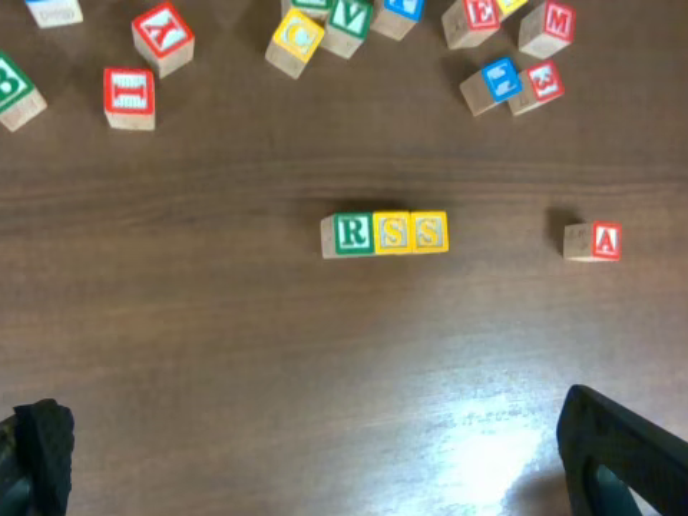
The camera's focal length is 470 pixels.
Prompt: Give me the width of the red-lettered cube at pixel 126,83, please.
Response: approx. 3.0 cm

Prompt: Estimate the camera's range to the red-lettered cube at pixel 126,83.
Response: approx. 30.1 cm

